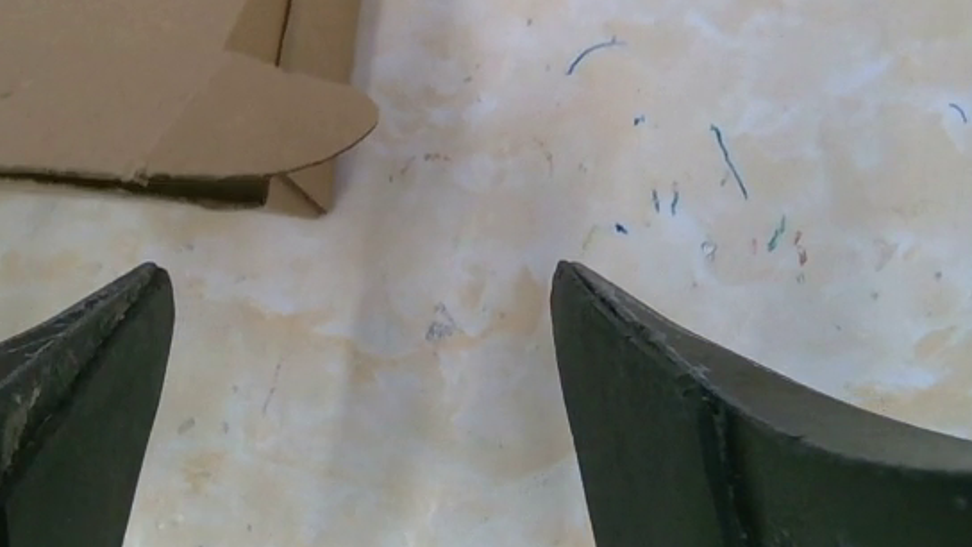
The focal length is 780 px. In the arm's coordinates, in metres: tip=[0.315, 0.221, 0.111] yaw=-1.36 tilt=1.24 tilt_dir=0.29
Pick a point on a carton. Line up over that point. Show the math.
Carton: at (79, 29)
Spot straight below the gripper: (435, 348)
Gap right in the picture ≈ -0.075 m
Gap up in the picture ≈ 0.067 m
Picture right, in the arm's axes = (cos(yaw), sin(yaw)) = (cos(-1.36), sin(-1.36)) = (0.209, -0.978)
Picture up, in the arm's axes = (-sin(yaw), cos(yaw)) = (0.978, 0.209)
Move = gap right · picture right + gap up · picture up = -0.075 · (0.209, -0.978) + 0.067 · (0.978, 0.209) = (0.050, 0.087) m
New position = tip + move = (0.315, 0.221) + (0.050, 0.087) = (0.365, 0.308) m
Length of the move = √(0.050² + 0.087²) = 0.100 m
Lined up already (within 0.02 m)? 0.100 ≥ 0.02, so no
